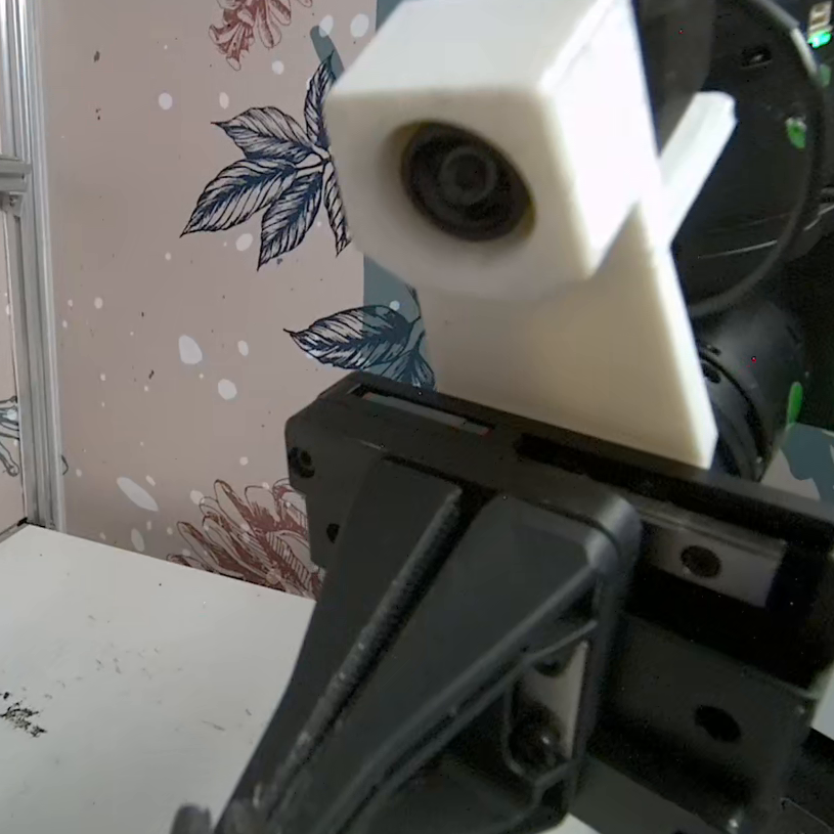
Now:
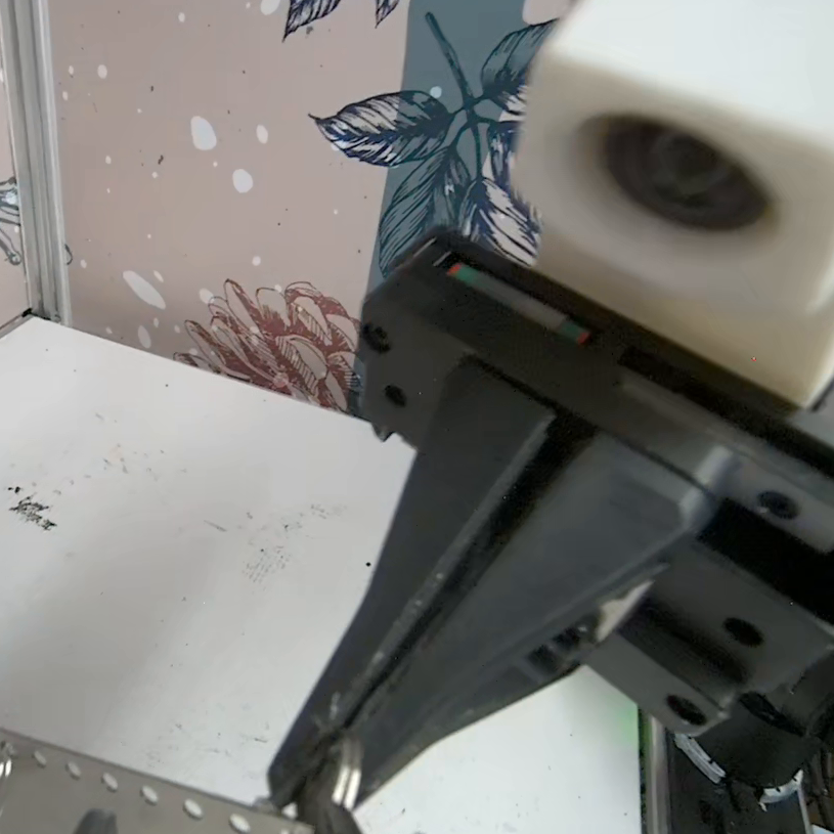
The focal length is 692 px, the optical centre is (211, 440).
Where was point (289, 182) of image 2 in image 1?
[269, 389]
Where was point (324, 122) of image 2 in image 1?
[298, 335]
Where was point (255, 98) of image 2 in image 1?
[235, 318]
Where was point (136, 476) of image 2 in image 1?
[130, 676]
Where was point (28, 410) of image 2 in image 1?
[20, 614]
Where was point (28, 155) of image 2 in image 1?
[29, 376]
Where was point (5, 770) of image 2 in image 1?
moved
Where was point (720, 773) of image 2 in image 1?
out of view
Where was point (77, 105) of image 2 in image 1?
[75, 332]
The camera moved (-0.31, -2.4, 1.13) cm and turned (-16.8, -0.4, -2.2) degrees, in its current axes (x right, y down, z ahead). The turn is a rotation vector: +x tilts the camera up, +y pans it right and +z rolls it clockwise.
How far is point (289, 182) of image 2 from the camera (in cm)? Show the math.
In image 1: (269, 389)
Lens distortion: small, but non-square pixels can throw off triangulation
Estimated depth ≈ 71.8 cm
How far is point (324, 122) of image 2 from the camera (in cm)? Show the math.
In image 1: (298, 335)
Lens distortion: small, but non-square pixels can throw off triangulation
Estimated depth ≈ 67.1 cm
